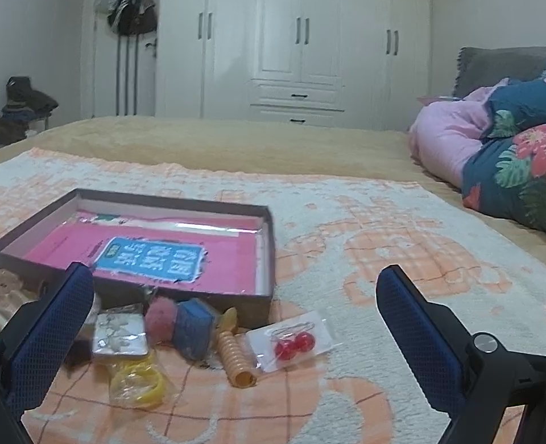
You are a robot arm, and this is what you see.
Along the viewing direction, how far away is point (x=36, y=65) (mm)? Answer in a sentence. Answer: Measured from the camera, point (x=36, y=65) is 2133 mm away.
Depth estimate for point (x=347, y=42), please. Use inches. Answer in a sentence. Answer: The camera is separated from point (x=347, y=42) by 100.6 in.
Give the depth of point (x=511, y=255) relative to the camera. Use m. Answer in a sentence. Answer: Point (x=511, y=255) lies at roughly 0.447 m from the camera.
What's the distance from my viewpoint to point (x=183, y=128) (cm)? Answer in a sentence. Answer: From where the picture was taken, point (x=183, y=128) is about 141.2 cm away.
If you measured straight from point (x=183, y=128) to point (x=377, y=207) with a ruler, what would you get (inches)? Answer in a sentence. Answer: Measured point to point, point (x=183, y=128) and point (x=377, y=207) are 40.7 in apart.
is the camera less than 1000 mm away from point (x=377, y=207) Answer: Yes.
